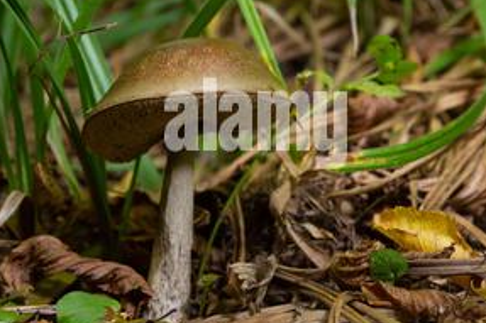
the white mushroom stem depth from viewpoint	42.9 cm
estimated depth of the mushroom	41.6 cm
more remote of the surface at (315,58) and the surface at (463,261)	the surface at (315,58)
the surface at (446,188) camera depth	47.6 cm
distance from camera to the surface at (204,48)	39.6 cm
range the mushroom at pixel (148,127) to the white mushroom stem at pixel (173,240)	4.5 cm
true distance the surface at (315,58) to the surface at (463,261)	21.0 cm
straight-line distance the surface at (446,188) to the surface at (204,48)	13.6 cm
